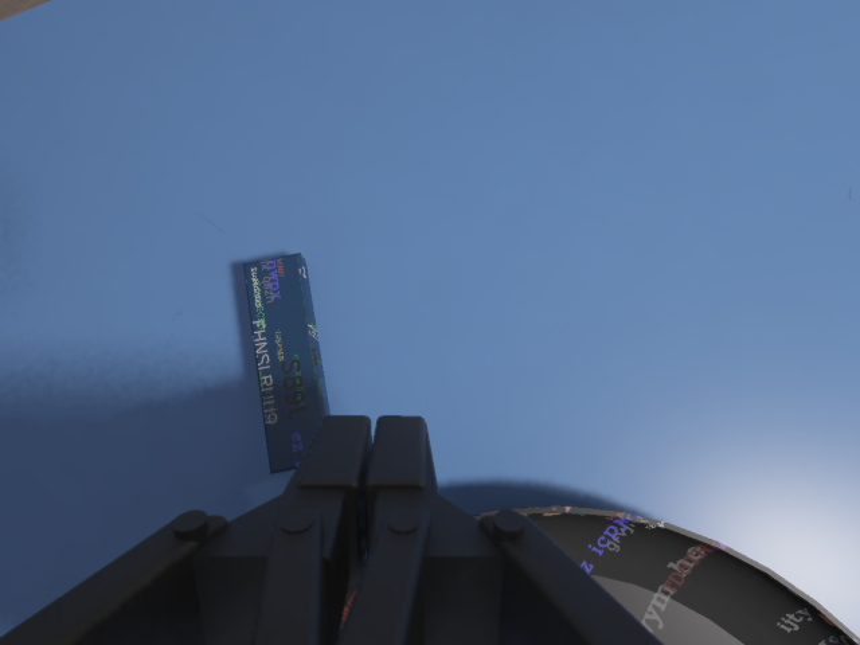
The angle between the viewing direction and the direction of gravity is 12 degrees.
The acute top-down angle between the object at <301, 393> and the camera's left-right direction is 79 degrees.
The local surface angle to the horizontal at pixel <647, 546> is 27 degrees.
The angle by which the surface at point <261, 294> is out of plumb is 90 degrees.
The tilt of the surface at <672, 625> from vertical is 90 degrees.
